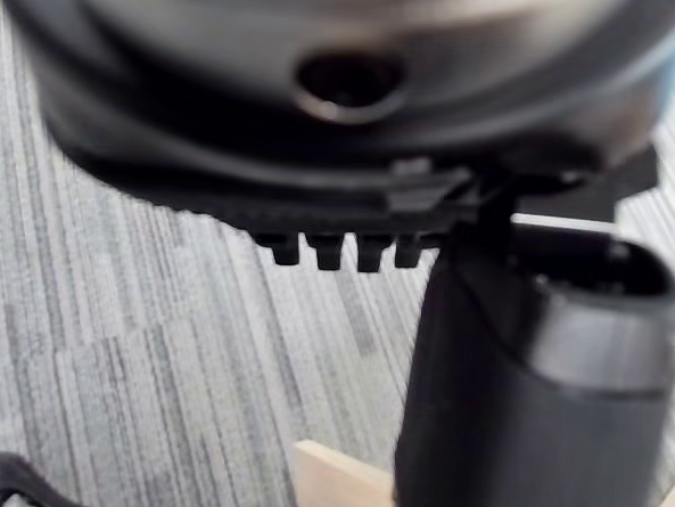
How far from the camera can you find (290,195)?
0.059 m

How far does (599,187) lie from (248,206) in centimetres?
5.6

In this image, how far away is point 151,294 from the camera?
0.432 meters

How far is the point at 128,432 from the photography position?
14.58 inches

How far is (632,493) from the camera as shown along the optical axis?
0.042 meters

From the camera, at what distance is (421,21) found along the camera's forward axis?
4.5cm

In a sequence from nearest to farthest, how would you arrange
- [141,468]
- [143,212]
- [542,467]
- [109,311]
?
[542,467] → [141,468] → [109,311] → [143,212]

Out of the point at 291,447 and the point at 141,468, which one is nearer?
the point at 141,468

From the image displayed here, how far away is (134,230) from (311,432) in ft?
1.158

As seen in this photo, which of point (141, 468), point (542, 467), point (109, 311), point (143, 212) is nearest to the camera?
point (542, 467)

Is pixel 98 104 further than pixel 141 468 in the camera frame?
No

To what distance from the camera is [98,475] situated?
347mm

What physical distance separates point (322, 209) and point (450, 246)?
26 millimetres

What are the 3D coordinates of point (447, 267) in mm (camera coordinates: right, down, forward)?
(20, 3, 59)

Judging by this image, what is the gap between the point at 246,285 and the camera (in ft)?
1.567

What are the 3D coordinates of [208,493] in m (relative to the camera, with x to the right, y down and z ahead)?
(-0.148, 0.277, 0.377)

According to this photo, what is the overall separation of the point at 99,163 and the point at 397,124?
4.8 cm

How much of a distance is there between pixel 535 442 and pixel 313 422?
458mm

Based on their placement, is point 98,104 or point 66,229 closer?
point 98,104

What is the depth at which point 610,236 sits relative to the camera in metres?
0.047

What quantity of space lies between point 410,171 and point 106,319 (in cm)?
45.9

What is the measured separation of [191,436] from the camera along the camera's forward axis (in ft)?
1.282

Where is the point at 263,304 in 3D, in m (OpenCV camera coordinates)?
(-0.104, 0.075, 0.476)
